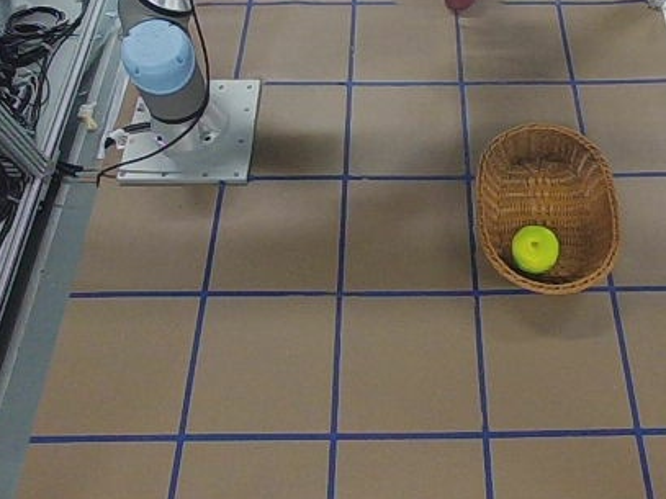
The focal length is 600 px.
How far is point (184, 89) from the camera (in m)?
1.064
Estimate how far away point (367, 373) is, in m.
0.995
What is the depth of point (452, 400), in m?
0.972
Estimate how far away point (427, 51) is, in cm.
134.6
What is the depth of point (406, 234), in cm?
111.9
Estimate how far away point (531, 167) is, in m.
1.165
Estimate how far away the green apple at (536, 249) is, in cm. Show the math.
Edge pixels: (513, 249), (558, 249)
Actual span ≈ 7.6 cm
Apparent span = 558 − 513 = 45 px
Depth = focal length × actual span ÷ apparent span = 600 × 7.6 ÷ 45 = 101.3 cm
